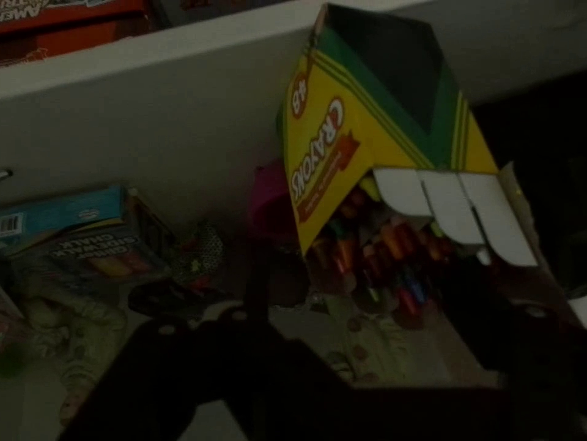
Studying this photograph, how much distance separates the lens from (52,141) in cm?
22.9

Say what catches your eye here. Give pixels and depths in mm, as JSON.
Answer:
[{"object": "chalk box", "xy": [80, 242], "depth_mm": 268}, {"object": "crayon box", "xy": [394, 138], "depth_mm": 164}, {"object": "pale figurine", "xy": [95, 331], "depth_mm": 364}]

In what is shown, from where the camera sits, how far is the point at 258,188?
0.272 m

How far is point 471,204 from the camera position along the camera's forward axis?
6.38 inches

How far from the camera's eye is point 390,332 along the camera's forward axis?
0.972ft

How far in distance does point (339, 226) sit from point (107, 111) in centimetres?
12.8

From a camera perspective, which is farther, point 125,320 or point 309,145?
point 125,320

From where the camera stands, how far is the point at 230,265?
0.301m

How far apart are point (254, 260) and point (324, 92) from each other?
16.7 centimetres

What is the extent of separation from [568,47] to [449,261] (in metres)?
0.151

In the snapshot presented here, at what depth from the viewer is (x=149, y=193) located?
28.1 centimetres

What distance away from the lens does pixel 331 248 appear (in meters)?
0.195

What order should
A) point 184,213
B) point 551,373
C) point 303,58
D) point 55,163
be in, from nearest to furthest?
point 551,373, point 303,58, point 55,163, point 184,213

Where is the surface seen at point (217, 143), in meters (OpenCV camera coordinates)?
(-0.043, -0.044, 0.253)

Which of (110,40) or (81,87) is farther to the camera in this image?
(110,40)

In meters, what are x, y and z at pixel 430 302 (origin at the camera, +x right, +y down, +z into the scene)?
(0.060, 0.036, 0.197)

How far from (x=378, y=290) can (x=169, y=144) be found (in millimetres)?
137

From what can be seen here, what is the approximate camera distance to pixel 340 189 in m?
0.173
